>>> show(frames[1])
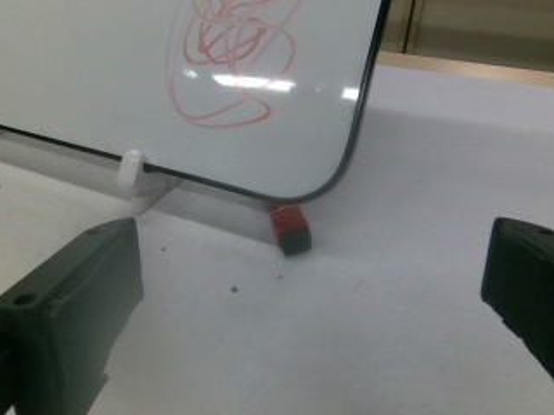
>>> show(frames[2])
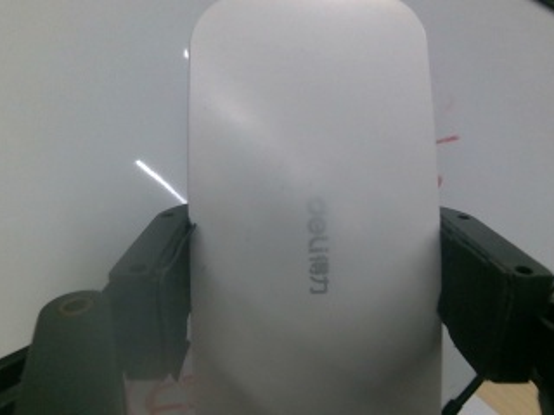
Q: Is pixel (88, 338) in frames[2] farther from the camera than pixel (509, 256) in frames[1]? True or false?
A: False
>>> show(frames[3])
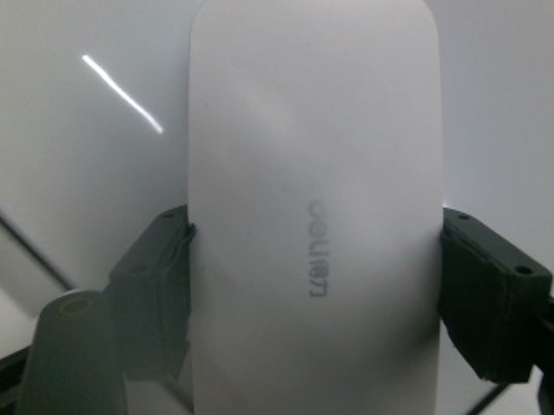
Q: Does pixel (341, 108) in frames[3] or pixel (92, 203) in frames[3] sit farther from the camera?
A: Pixel (92, 203) in frames[3]
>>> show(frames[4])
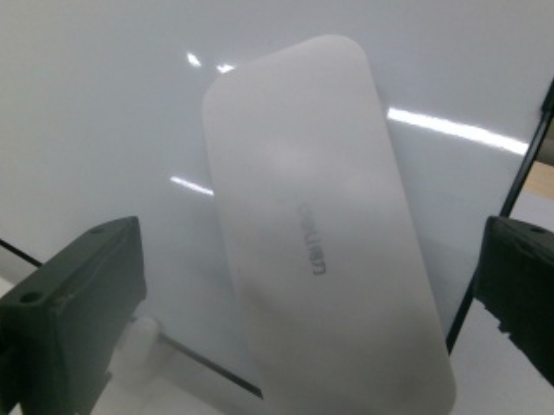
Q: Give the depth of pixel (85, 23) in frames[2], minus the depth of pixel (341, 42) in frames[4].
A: 48 mm
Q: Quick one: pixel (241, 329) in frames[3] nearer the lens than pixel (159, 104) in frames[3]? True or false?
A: True
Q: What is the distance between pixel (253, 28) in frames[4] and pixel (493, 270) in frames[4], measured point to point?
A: Approx. 129 mm
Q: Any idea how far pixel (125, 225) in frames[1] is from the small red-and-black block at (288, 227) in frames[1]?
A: Approx. 104 mm
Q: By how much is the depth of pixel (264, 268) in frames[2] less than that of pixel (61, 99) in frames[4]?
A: 95 mm
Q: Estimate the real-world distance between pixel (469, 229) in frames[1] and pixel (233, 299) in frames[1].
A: Approx. 128 mm
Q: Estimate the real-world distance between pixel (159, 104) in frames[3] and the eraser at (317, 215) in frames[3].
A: Approx. 63 mm
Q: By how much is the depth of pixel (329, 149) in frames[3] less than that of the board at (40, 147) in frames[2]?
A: 85 mm
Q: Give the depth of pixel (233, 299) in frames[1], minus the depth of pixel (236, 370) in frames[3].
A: 75 mm
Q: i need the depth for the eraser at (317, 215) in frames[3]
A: Approx. 87 mm
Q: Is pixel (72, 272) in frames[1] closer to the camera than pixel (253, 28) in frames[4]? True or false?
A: True
